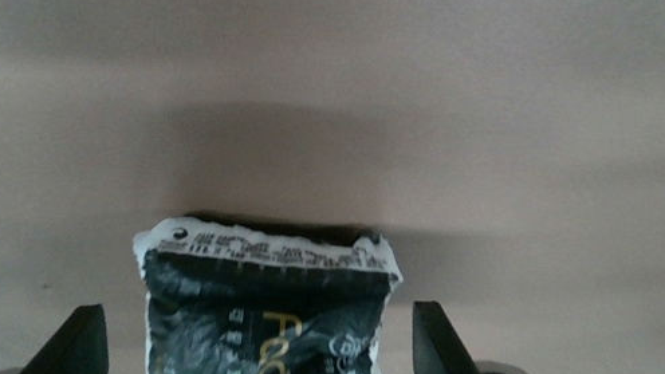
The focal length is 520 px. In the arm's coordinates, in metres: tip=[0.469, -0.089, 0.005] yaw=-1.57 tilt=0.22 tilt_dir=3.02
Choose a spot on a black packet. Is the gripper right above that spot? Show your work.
Black packet: pixel (264, 310)
Going straight down, the gripper lands at: (260, 312)
Offset right in the picture ≈ 0.003 m
Offset up in the picture ≈ 0.014 m
Picture right, in the arm's axes = (cos(yaw), sin(yaw)) = (cos(-1.57), sin(-1.57)) = (0.001, -1.000)
Picture up, in the arm's axes = (-sin(yaw), cos(yaw)) = (1.000, 0.001)
Move = offset right × picture right + offset up × picture up = 0.003 × (0.001, -1.000) + 0.014 × (1.000, 0.001) = (0.014, -0.003) m
Goal = tip + move = (0.469, -0.089) + (0.014, -0.003) = (0.483, -0.092) m
Length of the move = √(0.014² + (-0.003)²) = 0.014 m
Lined up (within 0.02 m)? 0.014 < 0.02, so yes
